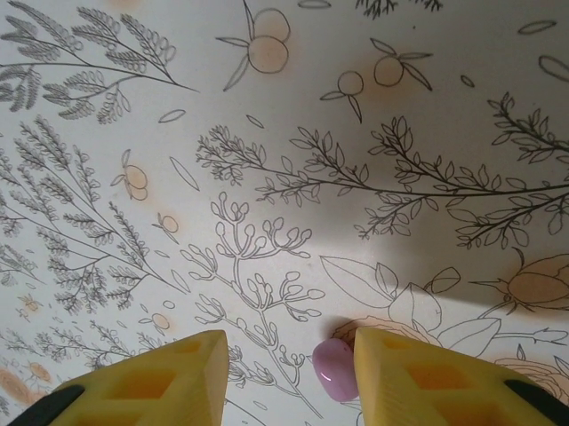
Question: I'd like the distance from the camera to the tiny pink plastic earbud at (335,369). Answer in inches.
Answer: Depth: 4.4 in.

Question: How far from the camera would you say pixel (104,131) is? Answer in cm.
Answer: Pixel (104,131) sits about 11.9 cm away.

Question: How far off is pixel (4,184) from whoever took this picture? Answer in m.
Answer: Pixel (4,184) sits about 0.154 m away.

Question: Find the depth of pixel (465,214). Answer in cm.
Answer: Roughly 8.8 cm.

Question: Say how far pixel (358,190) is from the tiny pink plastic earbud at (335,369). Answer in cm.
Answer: My estimate is 6.0 cm.

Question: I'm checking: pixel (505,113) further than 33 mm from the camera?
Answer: yes

